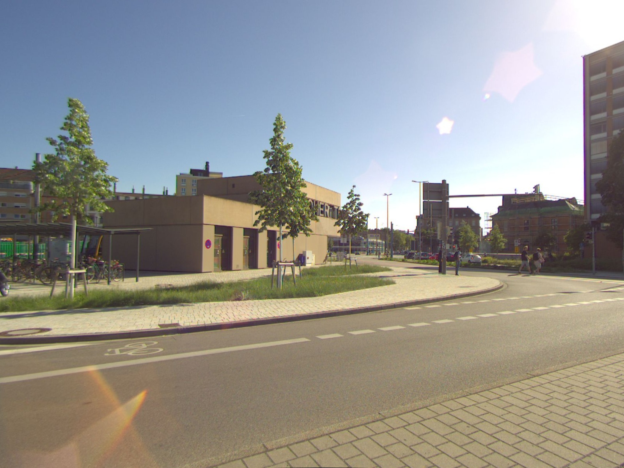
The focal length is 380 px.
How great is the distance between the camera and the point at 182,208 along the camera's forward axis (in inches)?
948

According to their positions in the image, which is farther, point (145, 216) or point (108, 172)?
point (145, 216)

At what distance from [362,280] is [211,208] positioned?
12332 mm

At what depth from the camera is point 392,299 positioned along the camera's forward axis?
1022cm

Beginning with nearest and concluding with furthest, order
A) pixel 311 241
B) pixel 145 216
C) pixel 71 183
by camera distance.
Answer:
pixel 71 183 < pixel 145 216 < pixel 311 241

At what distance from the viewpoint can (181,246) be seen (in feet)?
78.9

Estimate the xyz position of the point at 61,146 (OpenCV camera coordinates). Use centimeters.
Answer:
(-724, -242, 1139)

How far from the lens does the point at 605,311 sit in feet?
28.0

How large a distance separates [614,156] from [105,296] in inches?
2142

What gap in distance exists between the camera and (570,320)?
7.42m

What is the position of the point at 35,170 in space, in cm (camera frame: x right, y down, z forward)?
(-802, -178, 1143)

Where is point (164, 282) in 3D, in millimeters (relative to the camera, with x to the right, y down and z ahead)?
(-6224, 1971, 16436)

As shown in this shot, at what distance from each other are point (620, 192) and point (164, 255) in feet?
158

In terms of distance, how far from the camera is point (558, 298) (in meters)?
10.8

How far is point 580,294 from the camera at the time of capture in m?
11.8

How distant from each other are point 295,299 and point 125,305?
438 centimetres

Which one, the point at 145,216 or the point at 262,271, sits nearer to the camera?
the point at 262,271

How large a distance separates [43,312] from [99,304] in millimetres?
1450

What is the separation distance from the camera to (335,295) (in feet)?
37.6

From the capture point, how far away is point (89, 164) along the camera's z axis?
37.8 ft

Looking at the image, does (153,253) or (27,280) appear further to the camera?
(153,253)

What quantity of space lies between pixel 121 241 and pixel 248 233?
8.47m

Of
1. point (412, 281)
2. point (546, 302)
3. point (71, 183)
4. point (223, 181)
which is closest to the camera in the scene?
point (546, 302)
